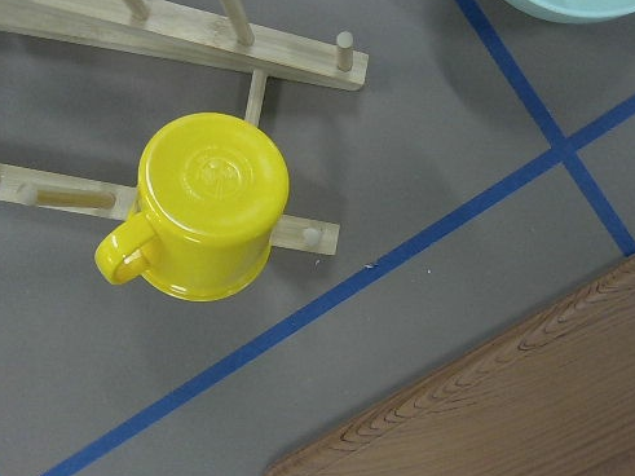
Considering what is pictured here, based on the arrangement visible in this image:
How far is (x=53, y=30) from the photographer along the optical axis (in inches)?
13.92

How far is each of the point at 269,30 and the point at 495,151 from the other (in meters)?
0.153

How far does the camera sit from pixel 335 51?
1.119ft

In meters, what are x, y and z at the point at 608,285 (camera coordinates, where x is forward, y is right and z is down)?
(0.349, 0.169, 0.027)

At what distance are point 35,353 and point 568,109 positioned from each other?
0.357 metres

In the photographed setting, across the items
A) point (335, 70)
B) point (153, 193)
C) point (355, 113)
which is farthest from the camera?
point (355, 113)

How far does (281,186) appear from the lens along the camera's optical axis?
0.268 metres

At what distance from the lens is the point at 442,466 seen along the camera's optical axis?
0.349 metres

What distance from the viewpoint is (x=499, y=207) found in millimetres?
362

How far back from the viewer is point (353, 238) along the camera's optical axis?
1.195 feet

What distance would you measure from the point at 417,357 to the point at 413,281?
0.046 m

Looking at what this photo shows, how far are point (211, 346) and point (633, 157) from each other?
0.917 ft

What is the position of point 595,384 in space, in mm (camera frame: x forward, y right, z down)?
(346, 159, 84)

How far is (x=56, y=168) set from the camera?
0.369 meters

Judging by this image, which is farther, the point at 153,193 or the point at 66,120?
the point at 66,120

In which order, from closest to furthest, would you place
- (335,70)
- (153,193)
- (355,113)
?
1. (153,193)
2. (335,70)
3. (355,113)

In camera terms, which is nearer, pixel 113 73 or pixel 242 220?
pixel 242 220

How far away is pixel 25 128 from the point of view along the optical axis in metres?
0.369

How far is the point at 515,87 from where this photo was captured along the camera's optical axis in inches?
14.22

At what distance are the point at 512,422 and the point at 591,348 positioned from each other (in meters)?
0.062

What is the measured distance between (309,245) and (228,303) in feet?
0.220

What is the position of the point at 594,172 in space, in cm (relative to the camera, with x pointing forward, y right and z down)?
(36.1, 16.7, -4.0)

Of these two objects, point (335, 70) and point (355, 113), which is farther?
point (355, 113)
